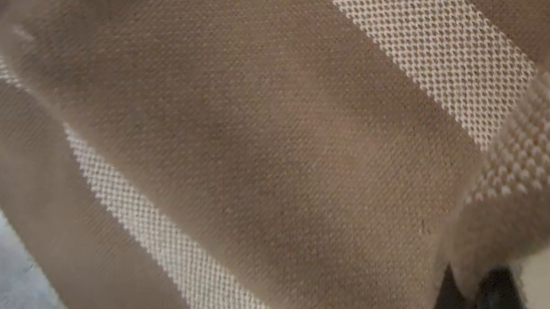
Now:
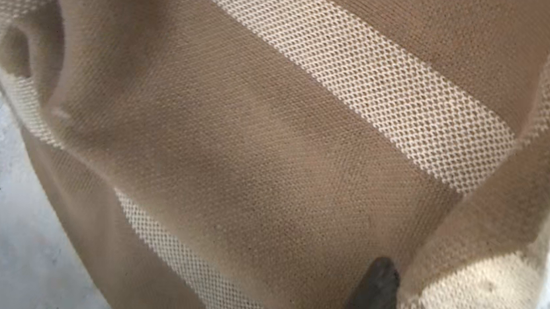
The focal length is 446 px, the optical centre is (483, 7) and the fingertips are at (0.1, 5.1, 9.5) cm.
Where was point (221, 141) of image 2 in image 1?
[238, 104]
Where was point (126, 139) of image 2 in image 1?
[109, 83]
